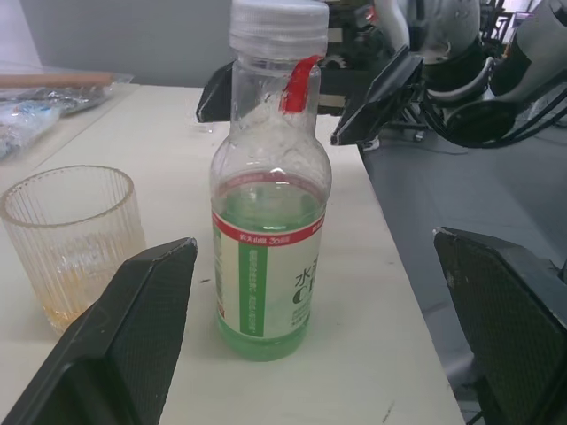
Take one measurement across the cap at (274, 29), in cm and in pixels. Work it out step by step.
Actual size ≈ 3.8 cm
Opposite edges: (230, 29), (327, 29)
Size in the image = 327 - 230 = 97 px
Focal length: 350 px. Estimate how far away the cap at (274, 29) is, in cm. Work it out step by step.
Depth = focal length · actual size / size in the image = 350 · 3.8 / 97 = 13.7 cm
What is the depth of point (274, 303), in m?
0.191
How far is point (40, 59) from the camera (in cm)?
77.5
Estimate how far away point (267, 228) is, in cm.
16.7
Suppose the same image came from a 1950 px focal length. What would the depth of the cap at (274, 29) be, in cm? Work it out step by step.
Depth = focal length · actual size / size in the image = 1950 · 3.8 / 97 = 76.4 cm
